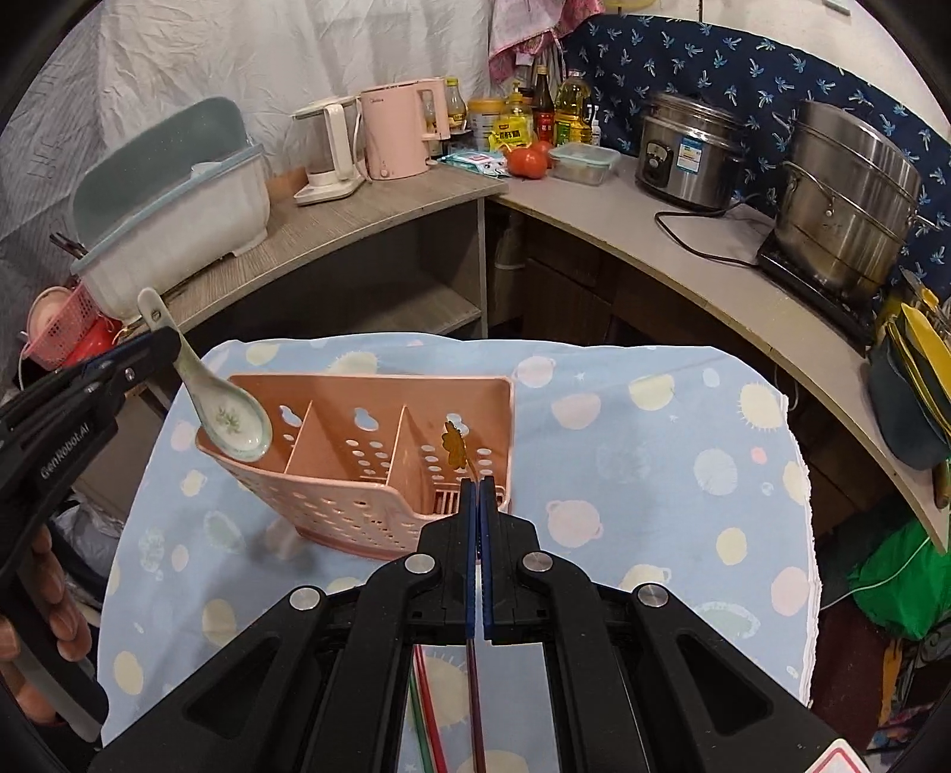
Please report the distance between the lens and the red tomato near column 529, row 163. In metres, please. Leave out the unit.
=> 0.707
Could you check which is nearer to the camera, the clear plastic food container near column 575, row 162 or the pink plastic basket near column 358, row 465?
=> pink plastic basket
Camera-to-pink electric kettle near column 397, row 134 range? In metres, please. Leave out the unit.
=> 0.629
